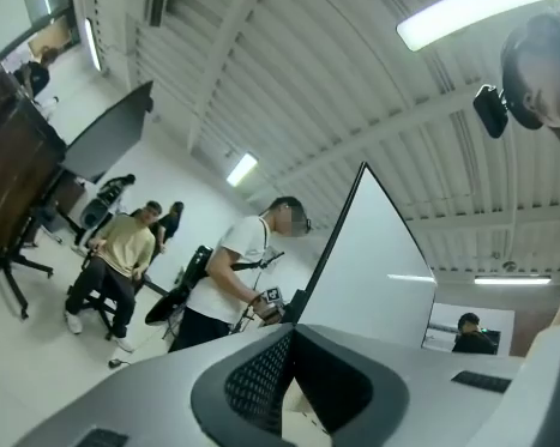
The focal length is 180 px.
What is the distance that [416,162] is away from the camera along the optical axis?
1.76 meters

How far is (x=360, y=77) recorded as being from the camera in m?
1.40

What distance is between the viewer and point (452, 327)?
2.15 meters

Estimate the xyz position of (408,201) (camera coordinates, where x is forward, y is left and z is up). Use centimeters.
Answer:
(230.6, -189.5, 34.4)

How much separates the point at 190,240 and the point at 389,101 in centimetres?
420.3

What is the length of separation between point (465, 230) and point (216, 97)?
4276mm

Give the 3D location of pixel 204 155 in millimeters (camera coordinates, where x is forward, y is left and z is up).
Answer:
(4150, 1839, 1660)

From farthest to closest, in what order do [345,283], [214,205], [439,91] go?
[214,205]
[439,91]
[345,283]

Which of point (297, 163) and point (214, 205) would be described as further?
point (214, 205)

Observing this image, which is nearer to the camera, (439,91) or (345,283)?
(345,283)

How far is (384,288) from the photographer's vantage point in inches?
26.12

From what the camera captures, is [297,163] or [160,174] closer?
[297,163]

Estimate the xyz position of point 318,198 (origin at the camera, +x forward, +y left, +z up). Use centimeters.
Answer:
(342.5, -73.6, 49.3)

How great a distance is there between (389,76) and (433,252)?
10.102ft

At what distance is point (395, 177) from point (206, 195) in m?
3.83

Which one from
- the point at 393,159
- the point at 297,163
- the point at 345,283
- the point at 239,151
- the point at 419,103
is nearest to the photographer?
the point at 345,283

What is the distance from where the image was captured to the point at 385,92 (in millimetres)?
1386

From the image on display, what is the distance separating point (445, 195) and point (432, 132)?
0.96 metres

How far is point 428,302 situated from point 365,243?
2.962 feet

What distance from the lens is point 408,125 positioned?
137.3 cm

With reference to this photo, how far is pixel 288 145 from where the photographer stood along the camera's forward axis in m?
2.71

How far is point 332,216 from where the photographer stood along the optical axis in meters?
3.71

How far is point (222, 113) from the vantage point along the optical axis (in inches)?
107.61
